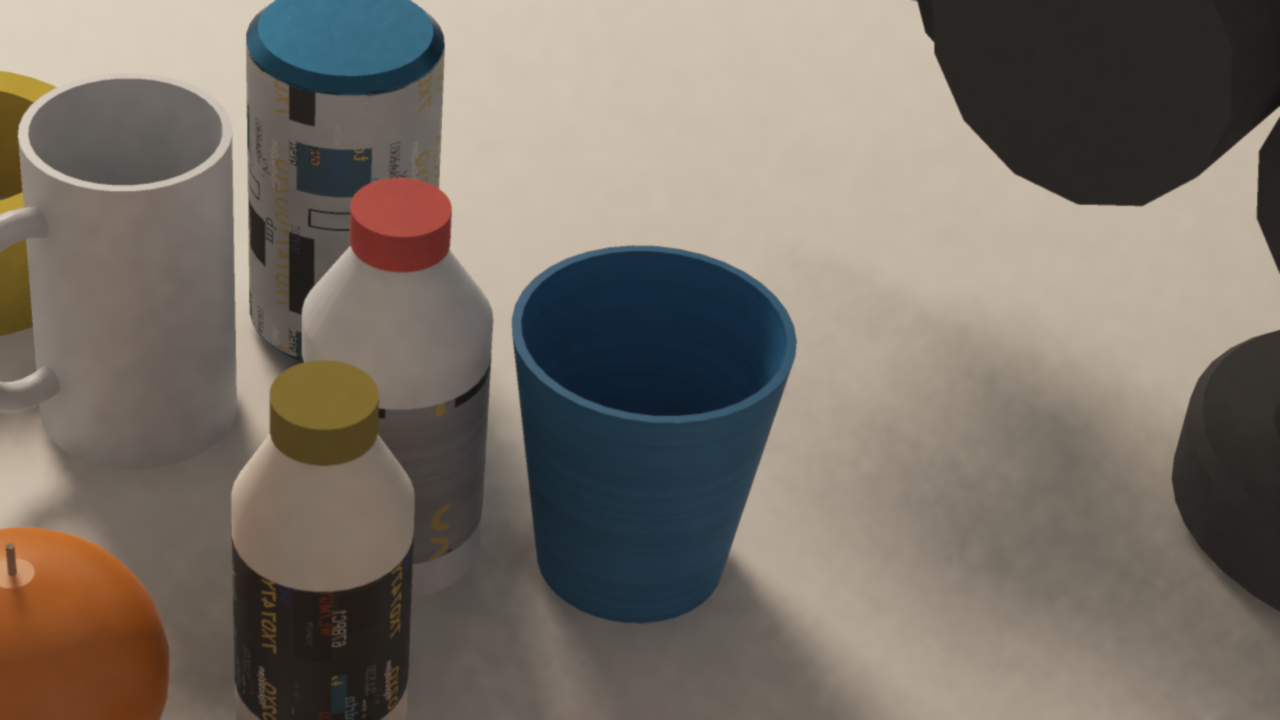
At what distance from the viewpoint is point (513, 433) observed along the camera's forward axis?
91.4 centimetres

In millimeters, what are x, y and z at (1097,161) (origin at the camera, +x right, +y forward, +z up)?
(139, 807, 60)

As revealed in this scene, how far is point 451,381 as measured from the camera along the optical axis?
0.797m

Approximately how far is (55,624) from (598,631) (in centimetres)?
18.9

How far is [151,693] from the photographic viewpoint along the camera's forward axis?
0.743 metres

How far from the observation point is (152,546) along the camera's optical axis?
0.856 m

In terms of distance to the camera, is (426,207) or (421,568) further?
(421,568)

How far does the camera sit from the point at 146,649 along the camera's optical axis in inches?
29.21

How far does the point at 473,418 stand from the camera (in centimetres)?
81.6

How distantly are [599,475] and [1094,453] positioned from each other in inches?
8.56

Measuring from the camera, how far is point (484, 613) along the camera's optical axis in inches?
33.22

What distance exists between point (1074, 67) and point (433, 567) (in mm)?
253

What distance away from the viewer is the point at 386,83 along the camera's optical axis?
861 mm

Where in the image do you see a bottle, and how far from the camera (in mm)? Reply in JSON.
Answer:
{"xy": [415, 360], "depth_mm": 788}

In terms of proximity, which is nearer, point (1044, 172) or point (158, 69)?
point (1044, 172)

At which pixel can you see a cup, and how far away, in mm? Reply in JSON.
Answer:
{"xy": [641, 477], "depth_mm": 794}

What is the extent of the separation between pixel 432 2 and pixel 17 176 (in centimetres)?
21.9

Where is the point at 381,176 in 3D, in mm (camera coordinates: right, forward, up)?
(-86, 882, 61)

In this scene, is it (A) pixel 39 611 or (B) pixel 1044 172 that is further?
(B) pixel 1044 172
